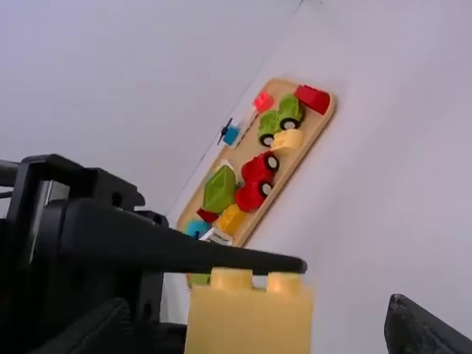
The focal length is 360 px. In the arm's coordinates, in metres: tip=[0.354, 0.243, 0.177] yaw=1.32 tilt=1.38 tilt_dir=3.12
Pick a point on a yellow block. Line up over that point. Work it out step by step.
Yellow block: pixel (248, 331)
Going straight down, the gripper lands at: (257, 316)
Gap right in the image: about 0.000 m
Gap up in the image: about -0.004 m
Image right, in the arm's axes = (cos(yaw), sin(yaw)) = (cos(1.32), sin(1.32)) = (0.248, 0.969)
Image up, in the arm's axes = (-sin(yaw), cos(yaw)) = (-0.969, 0.248)
Move = gap right * image right + gap up * image up = 0.000 * (0.248, 0.969) + (-0.004) * (-0.969, 0.248) = (0.004, -0.001) m
Goal = tip + move = (0.354, 0.243) + (0.004, -0.001) = (0.358, 0.242) m
Length of the move = sqrt(0.004^2 + (-0.001)^2) = 0.004 m
Lined up already (within 0.02 m)? 0.004 < 0.02, so yes
